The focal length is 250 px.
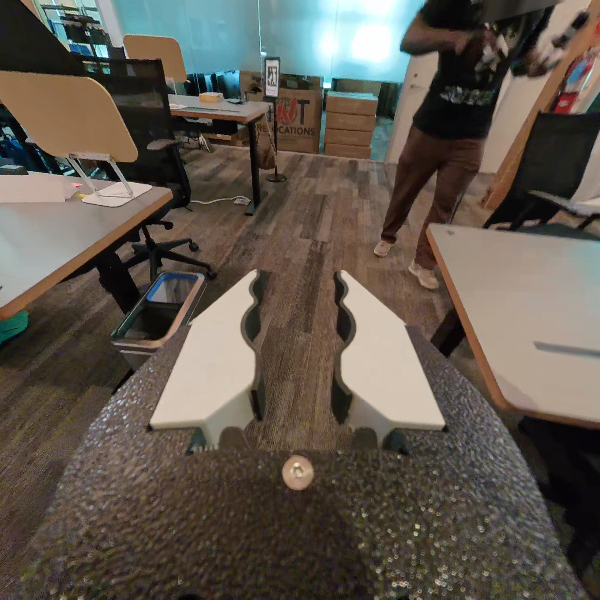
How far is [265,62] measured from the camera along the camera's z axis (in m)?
2.473

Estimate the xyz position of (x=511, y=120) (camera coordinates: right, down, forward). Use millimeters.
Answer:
(2765, -2341, 3288)

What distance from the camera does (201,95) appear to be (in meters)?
2.184

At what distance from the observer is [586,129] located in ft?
4.366

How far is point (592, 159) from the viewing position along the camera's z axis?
263.5cm

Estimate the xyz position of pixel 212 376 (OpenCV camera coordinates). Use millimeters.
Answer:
(-26, 23, 75)

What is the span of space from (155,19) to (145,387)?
16.715 feet

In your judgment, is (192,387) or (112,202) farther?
(112,202)

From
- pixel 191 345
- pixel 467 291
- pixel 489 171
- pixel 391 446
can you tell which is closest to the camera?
pixel 391 446

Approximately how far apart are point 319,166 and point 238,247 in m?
2.296

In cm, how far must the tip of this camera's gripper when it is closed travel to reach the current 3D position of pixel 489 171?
491.7

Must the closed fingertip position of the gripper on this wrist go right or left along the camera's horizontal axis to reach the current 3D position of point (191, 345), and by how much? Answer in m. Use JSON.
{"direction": "left", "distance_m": 0.037}

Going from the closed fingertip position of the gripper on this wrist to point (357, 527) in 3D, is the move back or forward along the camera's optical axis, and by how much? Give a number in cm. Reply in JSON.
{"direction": "back", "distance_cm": 11.0}

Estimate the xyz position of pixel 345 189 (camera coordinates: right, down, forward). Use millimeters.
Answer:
(549, -1337, 3039)

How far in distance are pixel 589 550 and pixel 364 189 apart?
3.131 metres

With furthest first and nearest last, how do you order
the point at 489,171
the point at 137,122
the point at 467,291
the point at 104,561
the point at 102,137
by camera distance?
1. the point at 489,171
2. the point at 137,122
3. the point at 102,137
4. the point at 467,291
5. the point at 104,561

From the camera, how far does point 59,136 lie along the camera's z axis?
32.97 inches

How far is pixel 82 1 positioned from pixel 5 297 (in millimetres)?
5495

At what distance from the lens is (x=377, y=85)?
3.510 meters

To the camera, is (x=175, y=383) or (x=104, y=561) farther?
(x=175, y=383)

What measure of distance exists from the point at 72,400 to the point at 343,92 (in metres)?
4.690

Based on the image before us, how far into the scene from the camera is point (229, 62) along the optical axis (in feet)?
11.096

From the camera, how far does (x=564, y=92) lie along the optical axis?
2.035m

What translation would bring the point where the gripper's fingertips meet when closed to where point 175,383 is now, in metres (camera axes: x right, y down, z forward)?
(-0.036, 0.038, -0.080)

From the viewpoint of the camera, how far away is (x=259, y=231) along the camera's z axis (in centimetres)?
222.9

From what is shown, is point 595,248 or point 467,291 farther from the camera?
point 595,248

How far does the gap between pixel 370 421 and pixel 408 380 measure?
0.057 ft
